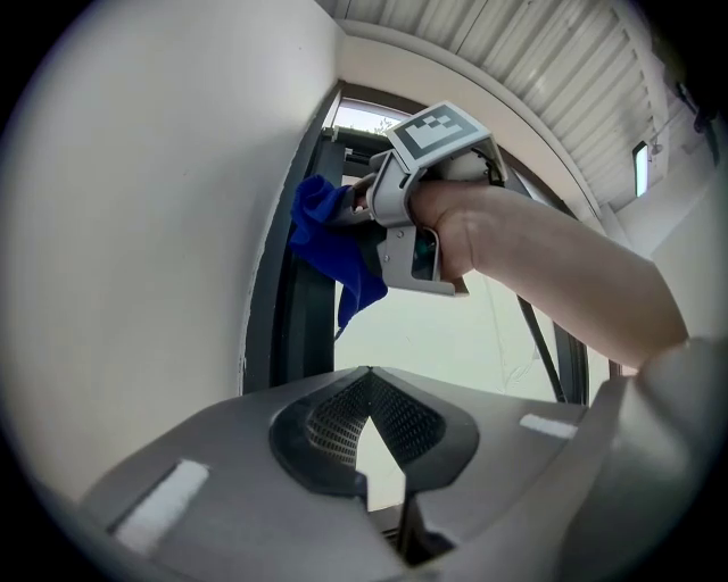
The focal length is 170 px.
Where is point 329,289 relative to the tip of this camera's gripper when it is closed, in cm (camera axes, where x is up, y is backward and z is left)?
(5.1, -9.4, 5.3)

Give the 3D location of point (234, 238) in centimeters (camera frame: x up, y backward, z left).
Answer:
(4.6, -13.4, 12.2)

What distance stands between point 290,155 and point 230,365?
33.3 centimetres

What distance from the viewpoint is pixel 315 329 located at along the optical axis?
18.4cm

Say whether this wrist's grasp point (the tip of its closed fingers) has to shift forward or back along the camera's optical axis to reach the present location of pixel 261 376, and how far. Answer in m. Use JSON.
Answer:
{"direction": "forward", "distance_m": 0.035}

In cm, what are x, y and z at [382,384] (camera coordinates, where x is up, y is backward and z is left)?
(-5.8, -9.3, -1.0)

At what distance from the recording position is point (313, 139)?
0.296m

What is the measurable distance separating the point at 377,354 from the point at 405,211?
229 millimetres

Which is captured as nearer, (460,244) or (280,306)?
(460,244)

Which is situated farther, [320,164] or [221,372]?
[320,164]

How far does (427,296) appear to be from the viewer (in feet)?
1.106

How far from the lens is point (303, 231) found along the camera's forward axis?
0.178m

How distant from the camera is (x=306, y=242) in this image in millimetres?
181

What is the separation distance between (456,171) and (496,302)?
0.407 metres

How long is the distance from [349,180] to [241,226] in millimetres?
345

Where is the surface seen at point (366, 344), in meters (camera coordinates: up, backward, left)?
(-0.095, -0.275, -0.001)

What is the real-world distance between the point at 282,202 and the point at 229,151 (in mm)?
131

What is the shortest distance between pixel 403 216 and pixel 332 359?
15.7 centimetres

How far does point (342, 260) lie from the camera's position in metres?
0.187

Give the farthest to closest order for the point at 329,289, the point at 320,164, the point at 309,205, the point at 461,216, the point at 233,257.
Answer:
the point at 320,164
the point at 329,289
the point at 309,205
the point at 233,257
the point at 461,216

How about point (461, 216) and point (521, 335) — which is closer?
point (461, 216)

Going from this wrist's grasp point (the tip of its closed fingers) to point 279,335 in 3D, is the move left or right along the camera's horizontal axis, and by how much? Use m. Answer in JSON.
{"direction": "left", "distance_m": 0.105}

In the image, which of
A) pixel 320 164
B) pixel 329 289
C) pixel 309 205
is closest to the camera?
pixel 309 205

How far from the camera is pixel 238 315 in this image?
0.148m

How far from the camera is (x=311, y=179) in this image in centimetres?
15.7

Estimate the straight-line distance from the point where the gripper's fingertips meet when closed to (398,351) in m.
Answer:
0.189

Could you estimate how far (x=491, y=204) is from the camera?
9.2 cm
